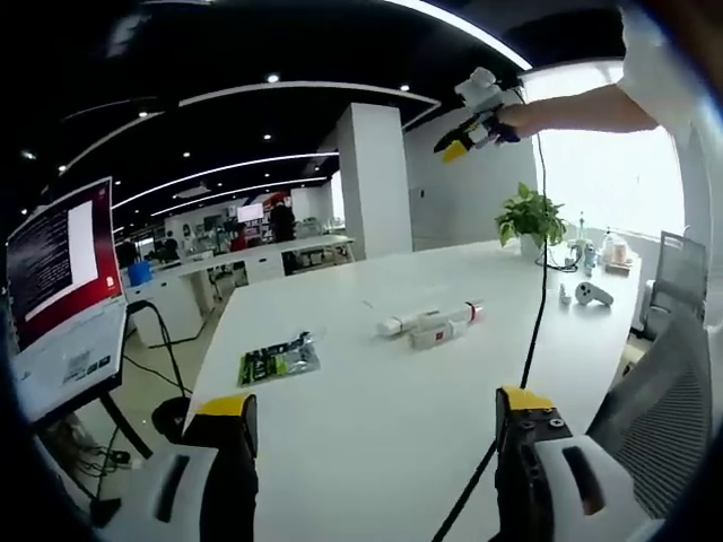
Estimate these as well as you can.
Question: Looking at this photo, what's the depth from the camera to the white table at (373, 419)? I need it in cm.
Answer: about 27.6 cm

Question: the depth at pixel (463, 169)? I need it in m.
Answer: about 2.743 m

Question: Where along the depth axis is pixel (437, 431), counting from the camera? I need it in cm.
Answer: about 24.2 cm

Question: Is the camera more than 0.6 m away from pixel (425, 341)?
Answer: no

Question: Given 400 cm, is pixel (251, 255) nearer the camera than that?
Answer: yes

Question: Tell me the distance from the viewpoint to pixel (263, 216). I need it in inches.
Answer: about 179.7 in

